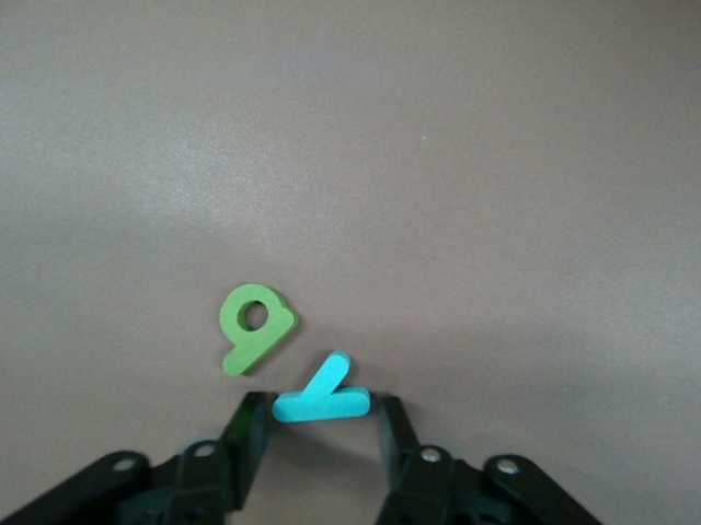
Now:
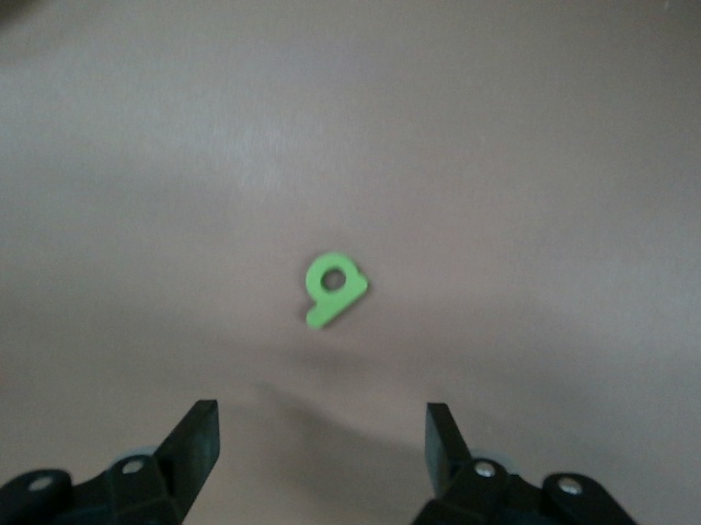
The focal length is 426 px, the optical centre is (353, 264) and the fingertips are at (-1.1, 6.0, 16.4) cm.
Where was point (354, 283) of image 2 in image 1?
[279, 319]
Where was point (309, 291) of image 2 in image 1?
[224, 331]
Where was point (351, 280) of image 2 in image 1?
[275, 315]
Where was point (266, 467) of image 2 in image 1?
out of view
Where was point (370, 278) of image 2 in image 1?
[300, 312]
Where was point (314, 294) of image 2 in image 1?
[231, 334]
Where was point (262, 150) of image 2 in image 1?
[168, 168]
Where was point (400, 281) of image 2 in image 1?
[337, 313]
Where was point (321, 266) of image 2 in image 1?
[237, 300]
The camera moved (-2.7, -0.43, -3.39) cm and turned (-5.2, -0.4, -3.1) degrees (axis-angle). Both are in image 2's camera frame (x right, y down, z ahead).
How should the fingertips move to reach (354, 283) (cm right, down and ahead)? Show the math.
Match in image 1: (279, 319)
Lens distortion: small
Corrected for the turn = (279, 319) rotated by (5.2, 0.4, 3.1) degrees = (281, 276)
Disparity in x = 281 − 354 = -73 px
Pixels from centre = 281 − 353 = -72 px
Depth = (focal length × move right − pixels from centre × move ahead) ÷ disparity = (426 × (-2.7) − (-72) × (-3.39)) ÷ (-73) = (-1150.2 − 244.08) ÷ (-73) = -1394.28 ÷ (-73) = 19.1 cm
Right of the camera = (x − centre x) × depth ÷ focal length = (354 − 353) × 19.1 ÷ 426 = 0.0 cm
Down from the camera = (y − centre y) × depth ÷ focal length = (283 − 264) × 19.1 ÷ 426 = 0.9 cm
From the fingertips = (right, down, depth) − fingertips = (0.0, 0.9, 19.1) − (-1.1, 6.0, 16.4) = (1.1, -5.1, 2.7) cm
Between the fingers? no
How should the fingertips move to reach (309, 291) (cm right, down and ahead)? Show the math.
Match in image 1: (224, 331)
Lens distortion: small
Corrected for the turn = (224, 331) rotated by (5.2, 0.4, 3.1) degrees = (226, 285)
Disparity in x = 226 − 309 = -83 px
Pixels from centre = 226 − 353 = -127 px
Depth = (focal length × move right − pixels from centre × move ahead) ÷ disparity = (426 × (-2.7) − (-127) × (-3.39)) ÷ (-83) = (-1150.2 − 430.53) ÷ (-83) = -1580.73 ÷ (-83) = 19.0 cm
Right of the camera = (x − centre x) × depth ÷ focal length = (309 − 353) × 19.0 ÷ 426 = -2.0 cm
Down from the camera = (y − centre y) × depth ÷ focal length = (291 − 264) × 19.0 ÷ 426 = 1.2 cm
From the fingertips = (right, down, depth) − fingertips = (-2.0, 1.2, 19.0) − (-1.1, 6.0, 16.4) = (-0.9, -4.8, 2.6) cm
Between the fingers? no
